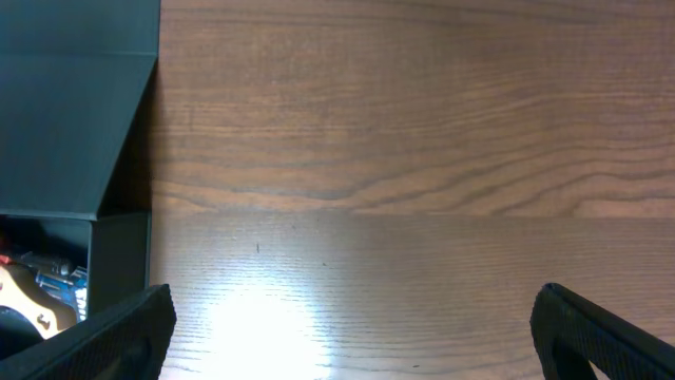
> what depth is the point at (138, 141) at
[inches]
Looking through the camera, the point at (138, 141) is about 14.4 inches away.
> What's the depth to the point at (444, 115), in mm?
From the viewpoint of this photo, the point at (444, 115) is 348 millimeters away.
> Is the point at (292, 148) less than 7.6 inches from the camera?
No
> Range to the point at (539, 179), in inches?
The z-distance from the camera to the point at (539, 179) is 13.6 inches.
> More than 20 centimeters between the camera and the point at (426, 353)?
Yes
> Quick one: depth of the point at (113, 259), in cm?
In camera coordinates, the point at (113, 259) has a depth of 30.5 centimeters.
